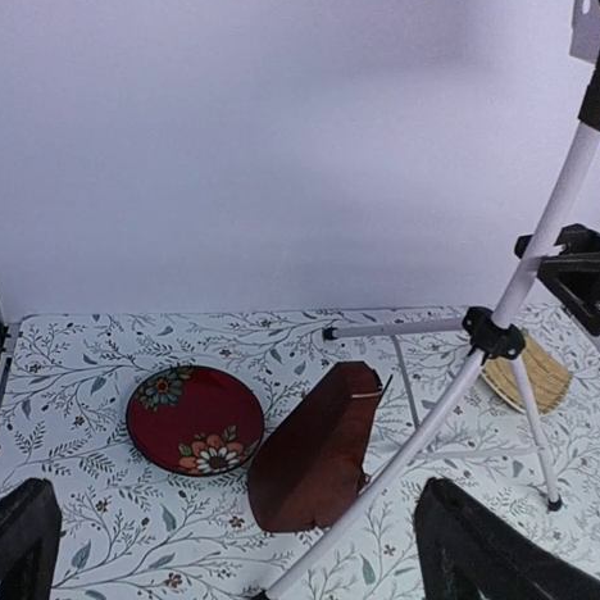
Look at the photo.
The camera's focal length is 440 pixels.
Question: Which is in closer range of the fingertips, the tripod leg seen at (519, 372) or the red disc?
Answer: the tripod leg

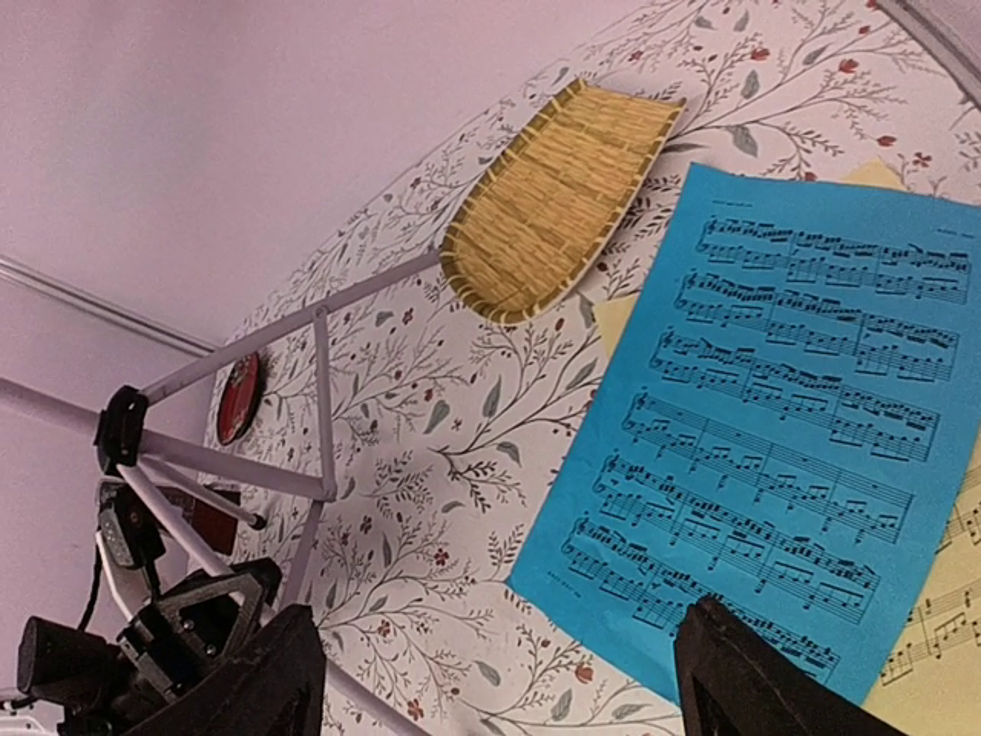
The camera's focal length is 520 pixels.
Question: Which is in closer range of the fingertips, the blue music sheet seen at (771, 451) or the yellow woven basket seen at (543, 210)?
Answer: the blue music sheet

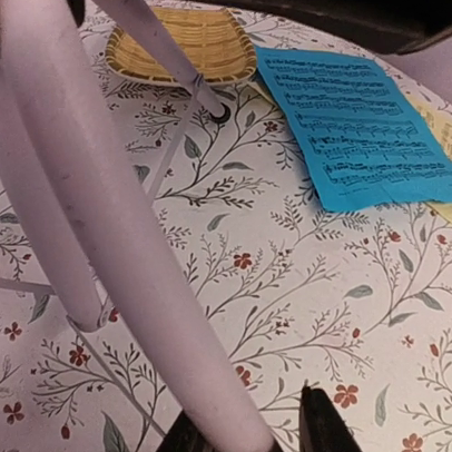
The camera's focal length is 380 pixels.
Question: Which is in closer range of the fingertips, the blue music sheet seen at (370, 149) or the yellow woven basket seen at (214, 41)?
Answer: the blue music sheet

